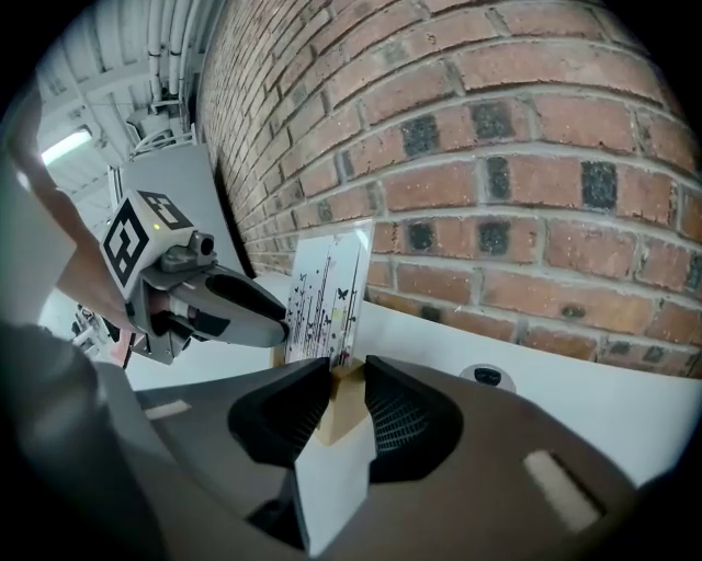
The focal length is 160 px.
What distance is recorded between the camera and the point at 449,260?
180 mm

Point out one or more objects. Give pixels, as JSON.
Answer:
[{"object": "strip light", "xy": [66, 144]}]

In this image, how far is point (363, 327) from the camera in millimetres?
238

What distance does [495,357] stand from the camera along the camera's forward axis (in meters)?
0.132

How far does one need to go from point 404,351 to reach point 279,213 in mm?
448

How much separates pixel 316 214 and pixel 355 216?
10.5cm

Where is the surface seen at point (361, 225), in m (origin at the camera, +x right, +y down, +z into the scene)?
(0.008, -0.035, 0.107)

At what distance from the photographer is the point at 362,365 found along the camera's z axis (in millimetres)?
103

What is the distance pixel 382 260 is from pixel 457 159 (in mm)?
167

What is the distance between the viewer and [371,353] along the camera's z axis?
19.0 cm

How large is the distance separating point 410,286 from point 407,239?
0.234ft

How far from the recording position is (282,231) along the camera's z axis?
0.455 metres

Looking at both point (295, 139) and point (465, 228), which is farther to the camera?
point (295, 139)

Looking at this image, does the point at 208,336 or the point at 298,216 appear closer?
the point at 208,336

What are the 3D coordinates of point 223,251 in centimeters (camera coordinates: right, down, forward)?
(-69.4, -14.6, 77.2)

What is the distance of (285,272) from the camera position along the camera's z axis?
0.571 meters

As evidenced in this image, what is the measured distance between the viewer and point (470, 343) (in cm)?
16.1

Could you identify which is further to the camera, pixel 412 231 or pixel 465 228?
pixel 412 231
